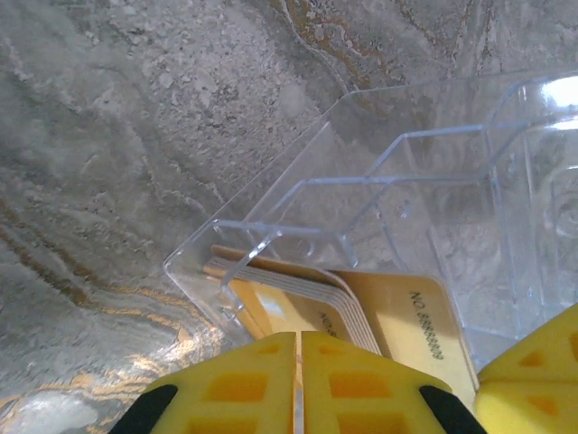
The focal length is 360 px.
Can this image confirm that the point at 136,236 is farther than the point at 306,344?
Yes

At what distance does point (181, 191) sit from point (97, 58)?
4.2 centimetres

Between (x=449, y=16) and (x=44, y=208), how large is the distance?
0.207m

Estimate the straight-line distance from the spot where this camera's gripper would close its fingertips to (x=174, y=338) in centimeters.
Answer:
4.9

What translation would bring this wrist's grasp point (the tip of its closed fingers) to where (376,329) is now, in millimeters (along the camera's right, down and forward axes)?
(22, -4, 6)

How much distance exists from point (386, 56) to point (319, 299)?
12.5 centimetres

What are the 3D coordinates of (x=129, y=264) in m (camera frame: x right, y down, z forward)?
(-0.049, 0.014, 0.105)

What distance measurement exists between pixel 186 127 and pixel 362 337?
8.1cm

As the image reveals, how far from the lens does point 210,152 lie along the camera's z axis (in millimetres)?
116

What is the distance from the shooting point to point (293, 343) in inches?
3.21

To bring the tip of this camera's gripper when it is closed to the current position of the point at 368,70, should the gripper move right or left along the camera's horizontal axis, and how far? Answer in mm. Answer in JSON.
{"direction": "right", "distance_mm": 32}

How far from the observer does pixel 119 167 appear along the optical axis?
99mm

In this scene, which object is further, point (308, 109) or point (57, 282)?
point (308, 109)

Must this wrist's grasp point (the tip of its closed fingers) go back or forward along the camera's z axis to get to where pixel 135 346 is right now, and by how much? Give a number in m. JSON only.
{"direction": "forward", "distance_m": 0.018}

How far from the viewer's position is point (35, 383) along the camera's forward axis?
9.5 centimetres

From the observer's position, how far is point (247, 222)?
0.129m

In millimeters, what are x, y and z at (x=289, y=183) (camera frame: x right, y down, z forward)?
(-2, -13, 139)

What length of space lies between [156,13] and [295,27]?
51mm

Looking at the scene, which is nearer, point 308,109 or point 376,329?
point 376,329

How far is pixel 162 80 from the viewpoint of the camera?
0.336 feet

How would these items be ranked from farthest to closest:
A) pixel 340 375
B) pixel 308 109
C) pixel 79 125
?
pixel 308 109 → pixel 79 125 → pixel 340 375

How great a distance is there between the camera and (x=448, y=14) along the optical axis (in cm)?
18.8

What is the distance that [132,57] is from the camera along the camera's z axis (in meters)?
0.096

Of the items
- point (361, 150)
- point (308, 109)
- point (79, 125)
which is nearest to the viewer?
point (79, 125)

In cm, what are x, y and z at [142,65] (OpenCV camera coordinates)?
(-4.2, -4.3, 9.8)

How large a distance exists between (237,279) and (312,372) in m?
0.047

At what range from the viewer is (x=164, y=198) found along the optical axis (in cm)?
10.9
